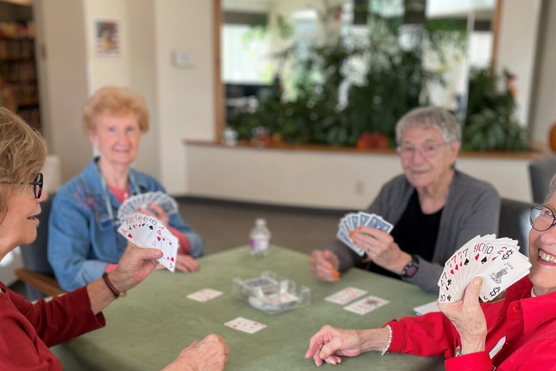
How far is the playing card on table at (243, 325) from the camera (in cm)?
182.4
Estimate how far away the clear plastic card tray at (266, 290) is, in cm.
200.6
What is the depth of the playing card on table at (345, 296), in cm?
209.0
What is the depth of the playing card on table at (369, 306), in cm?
200.4
